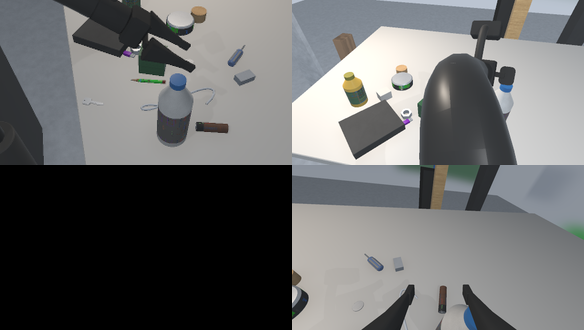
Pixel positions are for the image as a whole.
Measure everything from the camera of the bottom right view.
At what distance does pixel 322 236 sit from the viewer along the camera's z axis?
1.391 feet

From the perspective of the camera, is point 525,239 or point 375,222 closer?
point 375,222

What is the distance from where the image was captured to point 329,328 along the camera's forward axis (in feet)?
0.775

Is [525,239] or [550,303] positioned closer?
[550,303]

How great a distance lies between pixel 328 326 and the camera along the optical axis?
0.238 m

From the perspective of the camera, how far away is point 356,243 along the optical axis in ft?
1.401

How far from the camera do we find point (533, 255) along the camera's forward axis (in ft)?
1.819

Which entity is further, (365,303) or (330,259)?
(330,259)

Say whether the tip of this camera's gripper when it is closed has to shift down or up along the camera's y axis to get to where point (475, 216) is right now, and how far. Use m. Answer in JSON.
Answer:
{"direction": "up", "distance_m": 0.286}

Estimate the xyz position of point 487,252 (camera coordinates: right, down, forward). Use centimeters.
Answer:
(23.4, 2.3, 51.3)

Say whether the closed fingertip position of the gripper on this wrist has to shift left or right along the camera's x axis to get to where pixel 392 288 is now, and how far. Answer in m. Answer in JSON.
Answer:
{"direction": "left", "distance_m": 0.134}

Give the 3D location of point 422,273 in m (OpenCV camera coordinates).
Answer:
(-0.054, 0.089, 0.373)

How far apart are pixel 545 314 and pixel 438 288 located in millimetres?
337

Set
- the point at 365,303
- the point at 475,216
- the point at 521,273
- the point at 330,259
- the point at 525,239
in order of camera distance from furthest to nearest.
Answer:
the point at 475,216 → the point at 525,239 → the point at 521,273 → the point at 330,259 → the point at 365,303

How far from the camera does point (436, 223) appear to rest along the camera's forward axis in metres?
0.631

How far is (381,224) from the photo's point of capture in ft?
1.780

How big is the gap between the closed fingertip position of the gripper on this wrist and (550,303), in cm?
45.9

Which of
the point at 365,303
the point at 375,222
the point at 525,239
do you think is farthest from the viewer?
the point at 525,239

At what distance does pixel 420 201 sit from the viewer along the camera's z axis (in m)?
1.395

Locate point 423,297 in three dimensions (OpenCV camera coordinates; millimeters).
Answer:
(-42, 144, 316)

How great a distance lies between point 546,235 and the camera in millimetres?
750

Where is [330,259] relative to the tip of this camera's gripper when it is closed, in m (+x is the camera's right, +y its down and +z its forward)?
(-0.352, -0.016, 0.216)

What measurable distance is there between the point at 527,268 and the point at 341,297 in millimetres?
670

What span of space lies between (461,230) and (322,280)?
1.920ft

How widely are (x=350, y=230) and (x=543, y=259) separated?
0.918 m

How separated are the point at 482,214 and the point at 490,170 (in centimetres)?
52.0

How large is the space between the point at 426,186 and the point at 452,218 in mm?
743
